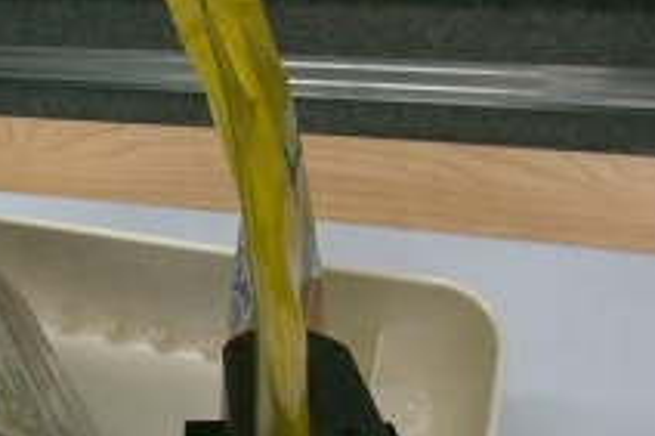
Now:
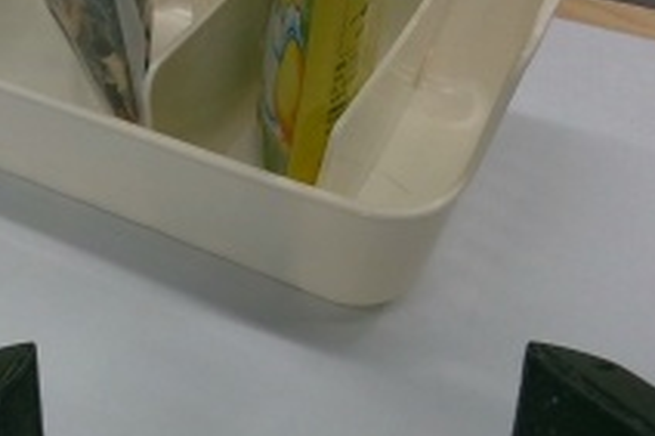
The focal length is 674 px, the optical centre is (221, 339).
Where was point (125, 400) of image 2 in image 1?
out of view
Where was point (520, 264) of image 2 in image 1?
out of view
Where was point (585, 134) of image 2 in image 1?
[521, 400]
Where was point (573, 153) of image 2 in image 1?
[513, 428]
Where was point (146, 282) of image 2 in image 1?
out of view
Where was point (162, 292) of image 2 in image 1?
out of view
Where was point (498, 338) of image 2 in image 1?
out of view
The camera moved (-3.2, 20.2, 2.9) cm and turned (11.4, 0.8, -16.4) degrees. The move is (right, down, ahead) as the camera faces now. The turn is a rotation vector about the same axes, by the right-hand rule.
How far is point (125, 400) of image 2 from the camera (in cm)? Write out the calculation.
In image 1: out of view, so can't triangulate
Estimated depth ~ 19.0 cm
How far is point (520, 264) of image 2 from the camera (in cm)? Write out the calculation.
In image 1: out of view, so can't triangulate
Estimated depth ~ 22.0 cm
